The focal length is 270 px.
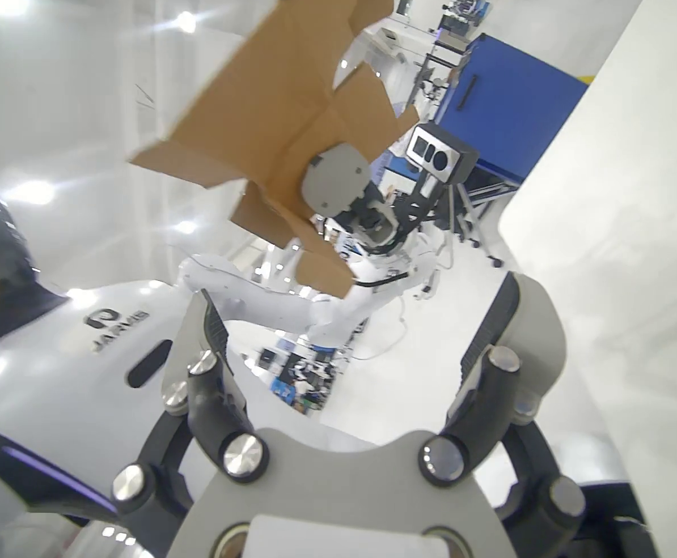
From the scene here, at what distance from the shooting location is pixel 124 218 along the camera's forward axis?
13.272ft

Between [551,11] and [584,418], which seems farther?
[551,11]

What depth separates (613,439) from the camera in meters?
0.233

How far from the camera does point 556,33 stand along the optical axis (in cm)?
228.0

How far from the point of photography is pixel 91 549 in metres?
3.581

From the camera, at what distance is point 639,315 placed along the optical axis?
0.254 meters

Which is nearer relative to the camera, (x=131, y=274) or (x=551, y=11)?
(x=551, y=11)

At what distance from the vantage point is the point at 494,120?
1.054m

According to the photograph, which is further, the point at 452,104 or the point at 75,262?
the point at 75,262

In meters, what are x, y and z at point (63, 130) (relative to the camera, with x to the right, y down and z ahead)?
(-3.463, -1.870, 3.128)

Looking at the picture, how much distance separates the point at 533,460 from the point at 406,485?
0.042 m

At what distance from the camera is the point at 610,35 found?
151.1 centimetres

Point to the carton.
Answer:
(287,115)

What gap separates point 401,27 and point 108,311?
662.5cm

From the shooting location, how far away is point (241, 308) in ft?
1.776

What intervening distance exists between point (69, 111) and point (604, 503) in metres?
5.309

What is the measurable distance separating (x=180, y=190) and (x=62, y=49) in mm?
2231

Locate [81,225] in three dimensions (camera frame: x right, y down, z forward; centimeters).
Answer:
(-358.8, -75.1, 361.7)
